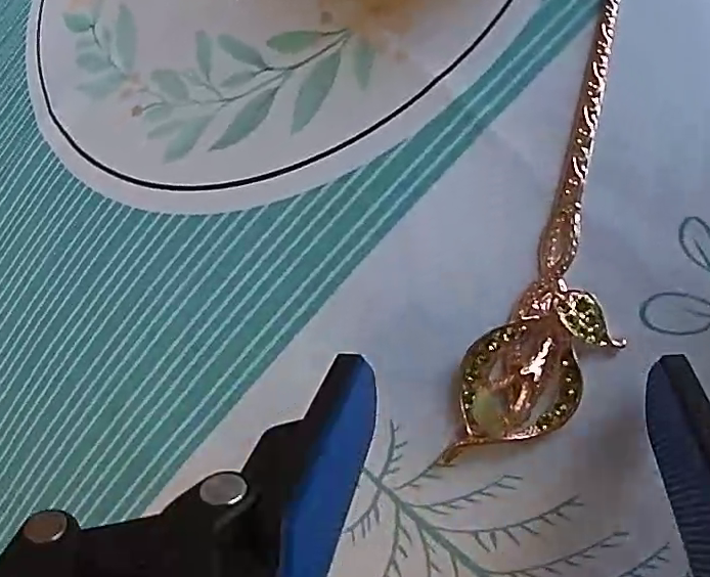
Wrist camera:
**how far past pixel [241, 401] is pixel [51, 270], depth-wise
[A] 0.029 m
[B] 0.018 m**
A

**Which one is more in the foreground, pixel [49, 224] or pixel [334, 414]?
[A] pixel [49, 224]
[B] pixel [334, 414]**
B

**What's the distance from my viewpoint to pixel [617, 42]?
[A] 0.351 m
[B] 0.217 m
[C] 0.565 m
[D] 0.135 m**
D

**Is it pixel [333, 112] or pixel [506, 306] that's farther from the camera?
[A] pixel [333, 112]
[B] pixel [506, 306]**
A

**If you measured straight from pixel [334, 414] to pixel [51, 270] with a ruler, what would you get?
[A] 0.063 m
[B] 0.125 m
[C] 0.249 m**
B

